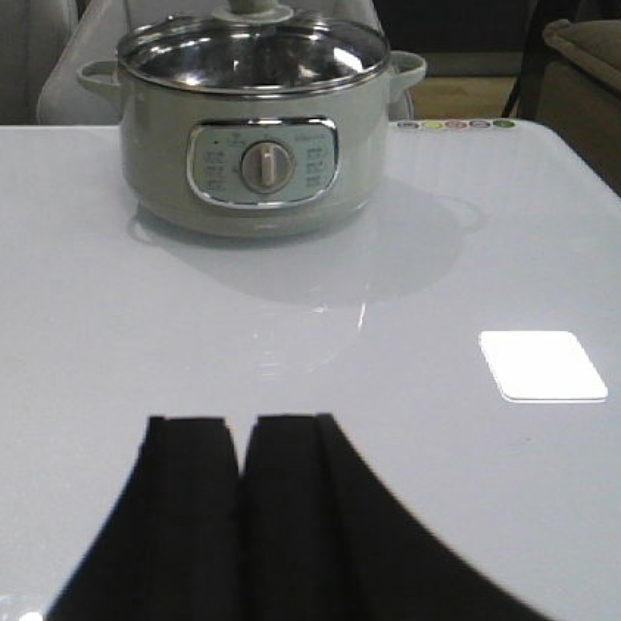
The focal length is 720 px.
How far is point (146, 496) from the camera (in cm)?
9.5
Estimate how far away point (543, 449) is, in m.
0.429
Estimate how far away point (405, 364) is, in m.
0.491
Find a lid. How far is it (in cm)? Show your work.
Location: (256, 49)
Opposite edges: (127, 35), (383, 35)
Size in pixels = 383 - 127 = 256 px
True size ≈ 23.0 cm
Distance = focal length * true size / size in pixels = 720 * 23.0 / 256 = 64.7 cm
